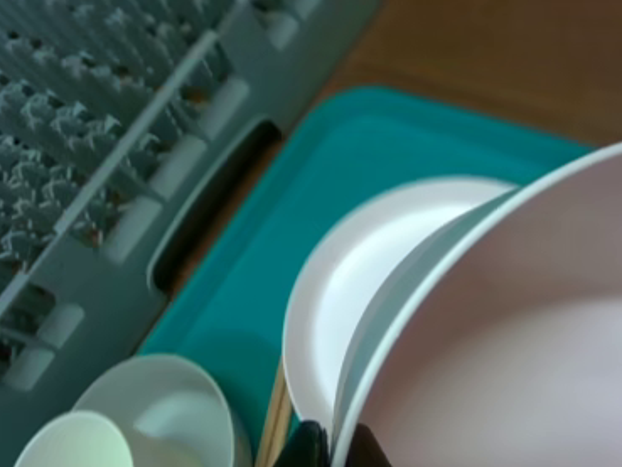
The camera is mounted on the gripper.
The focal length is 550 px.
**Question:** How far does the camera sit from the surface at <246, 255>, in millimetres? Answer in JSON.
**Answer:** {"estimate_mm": 391}

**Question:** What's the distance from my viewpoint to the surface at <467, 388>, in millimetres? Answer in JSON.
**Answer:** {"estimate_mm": 122}

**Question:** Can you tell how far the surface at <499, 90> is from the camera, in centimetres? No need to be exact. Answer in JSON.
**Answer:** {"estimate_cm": 39}

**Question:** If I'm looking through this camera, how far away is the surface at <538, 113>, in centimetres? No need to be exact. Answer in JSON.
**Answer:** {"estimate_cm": 36}

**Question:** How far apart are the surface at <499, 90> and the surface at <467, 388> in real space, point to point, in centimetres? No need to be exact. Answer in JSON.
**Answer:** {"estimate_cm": 31}

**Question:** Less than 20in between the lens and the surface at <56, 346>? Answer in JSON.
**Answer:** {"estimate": true}

